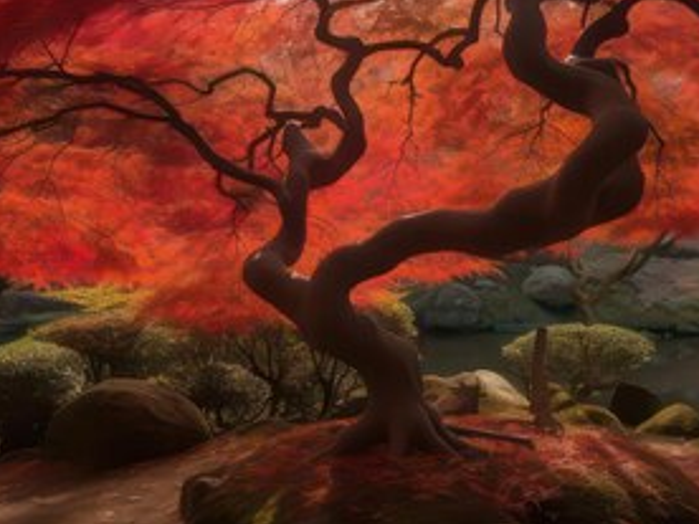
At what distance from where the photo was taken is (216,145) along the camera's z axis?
21.6 ft

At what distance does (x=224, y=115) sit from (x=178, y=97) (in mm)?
488

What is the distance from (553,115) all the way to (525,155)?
0.54 meters

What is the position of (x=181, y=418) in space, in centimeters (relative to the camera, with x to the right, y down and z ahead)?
(-185, 172, 777)

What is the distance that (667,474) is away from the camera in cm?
436

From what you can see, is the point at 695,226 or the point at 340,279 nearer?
the point at 340,279

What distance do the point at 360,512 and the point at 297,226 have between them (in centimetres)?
247

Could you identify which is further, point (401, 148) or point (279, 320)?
point (279, 320)

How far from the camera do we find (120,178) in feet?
21.3

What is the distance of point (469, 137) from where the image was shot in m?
6.97

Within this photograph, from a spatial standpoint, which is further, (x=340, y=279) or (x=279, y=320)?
(x=279, y=320)

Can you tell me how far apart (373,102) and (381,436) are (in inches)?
140

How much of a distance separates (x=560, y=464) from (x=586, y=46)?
9.21ft

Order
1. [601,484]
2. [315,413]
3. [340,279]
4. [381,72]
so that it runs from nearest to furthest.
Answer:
[601,484]
[340,279]
[381,72]
[315,413]

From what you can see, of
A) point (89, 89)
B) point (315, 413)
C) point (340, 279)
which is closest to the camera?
point (340, 279)

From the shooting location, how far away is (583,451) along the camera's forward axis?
14.8 ft

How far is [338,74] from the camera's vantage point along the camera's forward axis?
5.25 m

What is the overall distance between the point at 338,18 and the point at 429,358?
15123 mm

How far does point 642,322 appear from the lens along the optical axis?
74.3ft

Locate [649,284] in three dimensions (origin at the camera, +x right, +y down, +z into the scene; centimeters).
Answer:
(1085, 78, 2421)

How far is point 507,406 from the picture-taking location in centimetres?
937

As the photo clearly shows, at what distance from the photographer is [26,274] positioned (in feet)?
21.7

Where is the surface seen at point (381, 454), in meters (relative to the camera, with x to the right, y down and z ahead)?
(0.22, 1.27, 4.63)
